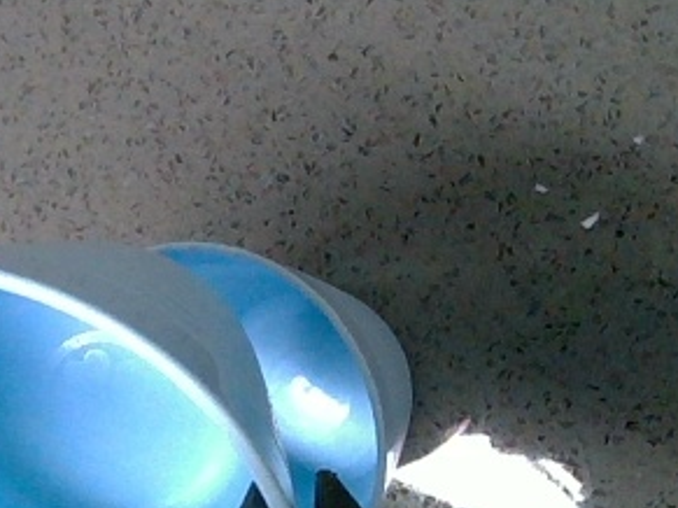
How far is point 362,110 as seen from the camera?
0.820ft

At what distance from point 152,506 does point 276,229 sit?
104 mm

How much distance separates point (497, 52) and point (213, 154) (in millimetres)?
80

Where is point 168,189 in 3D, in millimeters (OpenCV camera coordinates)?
(-49, -19, 264)

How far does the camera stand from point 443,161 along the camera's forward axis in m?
0.245

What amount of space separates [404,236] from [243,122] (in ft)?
0.180

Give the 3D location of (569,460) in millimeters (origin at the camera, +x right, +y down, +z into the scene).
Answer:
(56, 51, 237)

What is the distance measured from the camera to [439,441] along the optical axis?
245 mm

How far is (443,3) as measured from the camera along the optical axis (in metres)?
0.245

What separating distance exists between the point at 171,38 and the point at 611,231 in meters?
0.129

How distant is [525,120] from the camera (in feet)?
0.787

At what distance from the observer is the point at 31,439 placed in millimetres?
164

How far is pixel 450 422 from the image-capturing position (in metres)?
0.244

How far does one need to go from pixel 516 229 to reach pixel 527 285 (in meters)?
0.014

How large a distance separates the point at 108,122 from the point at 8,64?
1.61 inches

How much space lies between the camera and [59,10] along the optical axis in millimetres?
274

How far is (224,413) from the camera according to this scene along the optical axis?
78mm

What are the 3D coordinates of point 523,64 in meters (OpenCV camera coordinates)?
(0.044, -0.047, 0.240)
